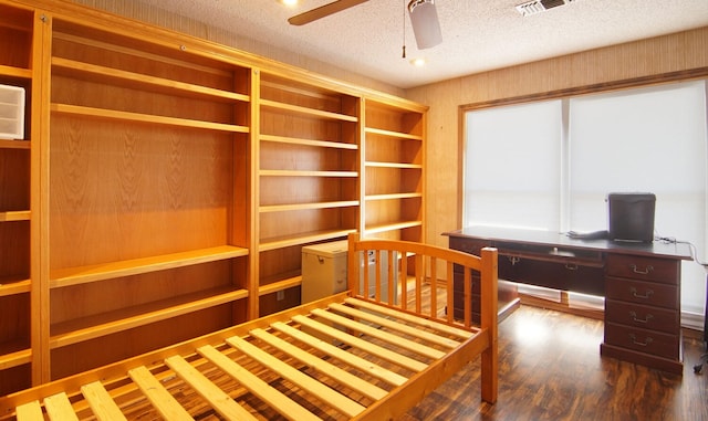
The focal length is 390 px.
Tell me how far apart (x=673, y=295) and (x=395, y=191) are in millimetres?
2859

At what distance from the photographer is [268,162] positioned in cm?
331

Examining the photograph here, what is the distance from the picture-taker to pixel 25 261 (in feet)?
7.07

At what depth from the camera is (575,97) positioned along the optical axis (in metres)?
3.64

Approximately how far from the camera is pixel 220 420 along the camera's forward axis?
6.62ft

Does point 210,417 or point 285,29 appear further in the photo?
point 285,29

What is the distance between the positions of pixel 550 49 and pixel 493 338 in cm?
272

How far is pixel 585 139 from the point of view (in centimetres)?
361

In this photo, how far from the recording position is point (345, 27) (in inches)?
116

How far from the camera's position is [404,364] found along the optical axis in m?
1.77

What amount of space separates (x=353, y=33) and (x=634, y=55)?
2398mm

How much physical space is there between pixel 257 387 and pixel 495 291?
130 centimetres

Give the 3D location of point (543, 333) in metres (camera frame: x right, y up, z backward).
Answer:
(1.55, -1.01, -3.17)

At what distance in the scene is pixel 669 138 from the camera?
3.20 m

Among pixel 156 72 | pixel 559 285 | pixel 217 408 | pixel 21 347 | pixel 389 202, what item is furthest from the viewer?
pixel 389 202

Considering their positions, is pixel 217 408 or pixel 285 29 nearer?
pixel 217 408

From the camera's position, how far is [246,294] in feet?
9.24

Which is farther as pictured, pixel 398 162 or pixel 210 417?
pixel 398 162

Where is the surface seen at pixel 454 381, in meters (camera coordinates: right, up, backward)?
(0.62, -1.06, -2.40)

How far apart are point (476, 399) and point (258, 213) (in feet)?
6.15

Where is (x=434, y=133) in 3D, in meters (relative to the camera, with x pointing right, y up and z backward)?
(0.96, 0.93, -4.62)

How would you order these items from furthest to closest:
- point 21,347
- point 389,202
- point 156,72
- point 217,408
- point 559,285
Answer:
1. point 389,202
2. point 559,285
3. point 156,72
4. point 21,347
5. point 217,408

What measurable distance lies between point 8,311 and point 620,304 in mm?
3732
